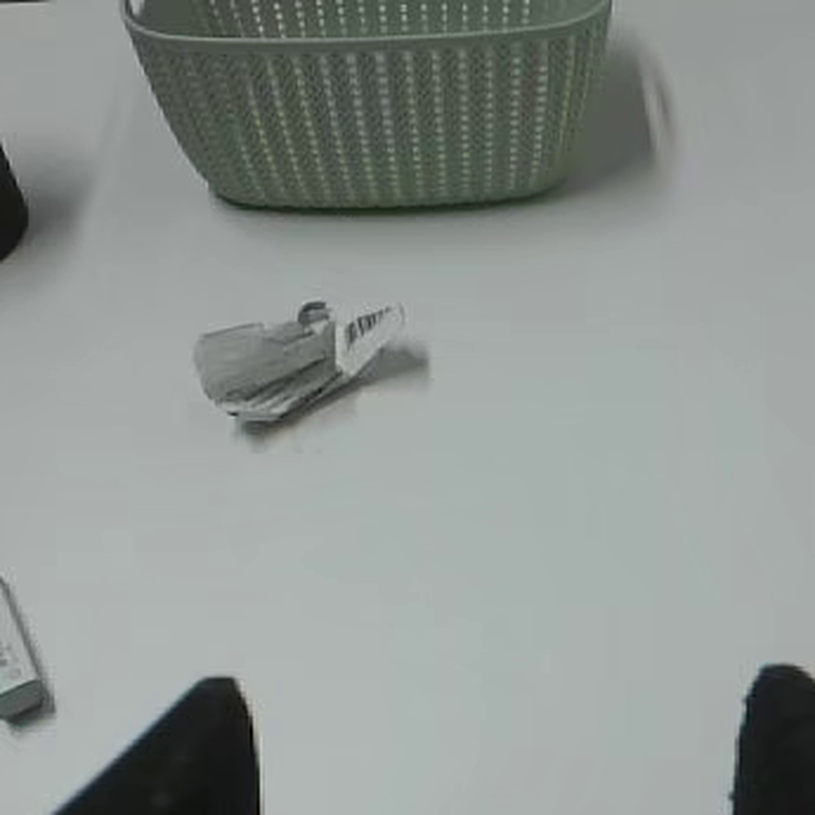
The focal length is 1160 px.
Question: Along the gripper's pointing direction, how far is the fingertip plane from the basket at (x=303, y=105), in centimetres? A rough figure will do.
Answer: 38 centimetres from the fingertips.

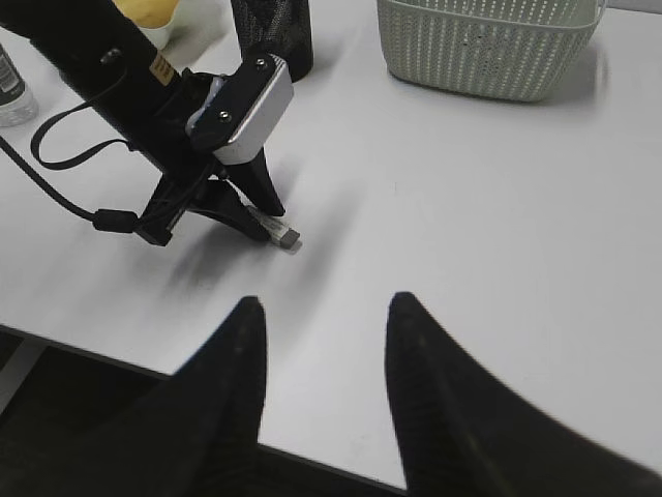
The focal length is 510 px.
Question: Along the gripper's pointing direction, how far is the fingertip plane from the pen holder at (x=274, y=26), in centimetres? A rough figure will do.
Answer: 40 centimetres from the fingertips.

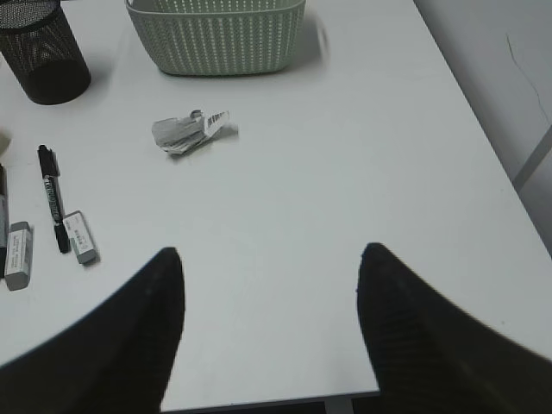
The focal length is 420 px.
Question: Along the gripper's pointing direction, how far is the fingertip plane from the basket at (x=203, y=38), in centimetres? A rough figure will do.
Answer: 37 centimetres from the fingertips.

